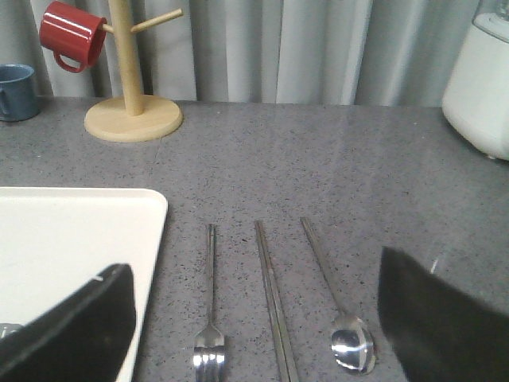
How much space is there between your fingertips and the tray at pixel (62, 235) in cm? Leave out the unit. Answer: 35.6
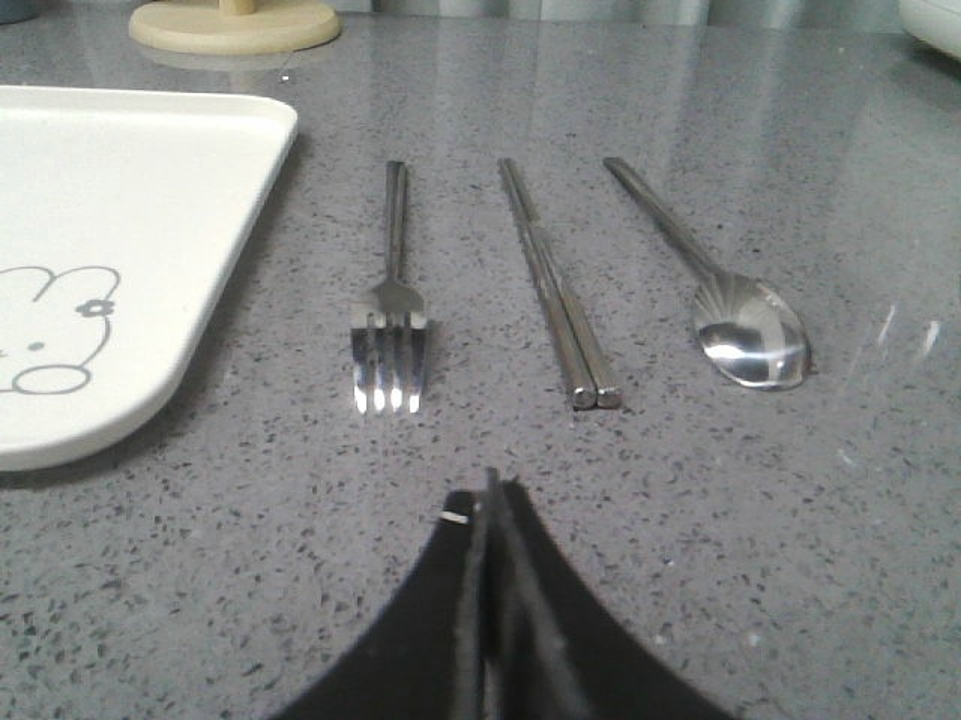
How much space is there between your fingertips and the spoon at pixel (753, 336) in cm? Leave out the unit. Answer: 16.0
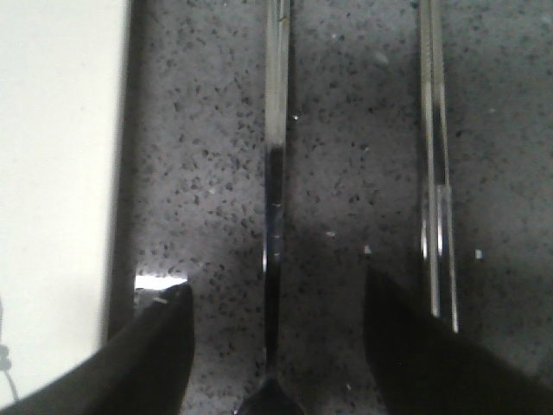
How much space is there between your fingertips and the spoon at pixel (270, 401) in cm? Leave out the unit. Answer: 3.8
